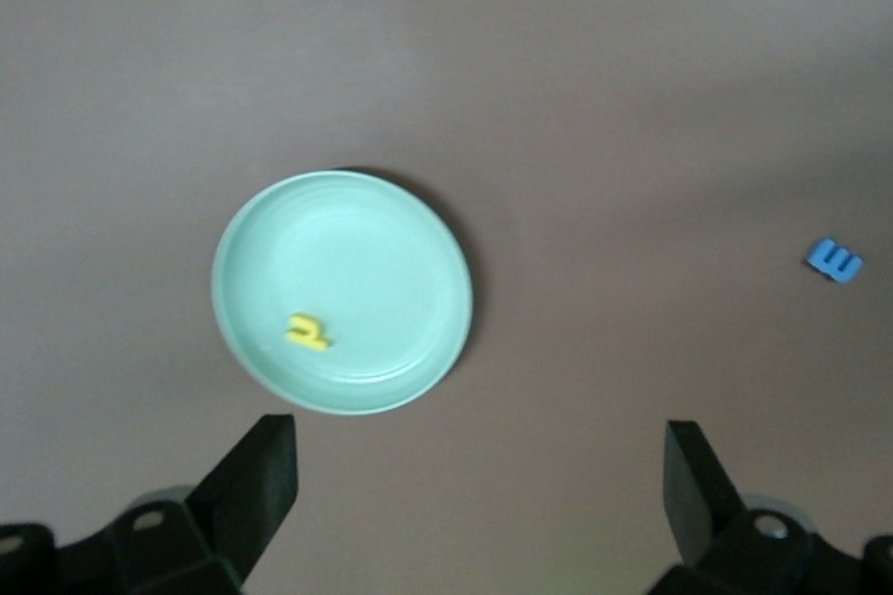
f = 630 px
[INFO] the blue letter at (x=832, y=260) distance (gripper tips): 41.1 cm
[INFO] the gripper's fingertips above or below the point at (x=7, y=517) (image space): Above
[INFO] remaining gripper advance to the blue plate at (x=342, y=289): 33.6 cm
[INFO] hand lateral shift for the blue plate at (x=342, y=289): Left 13.3 cm
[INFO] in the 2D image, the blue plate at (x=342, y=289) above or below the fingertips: Above
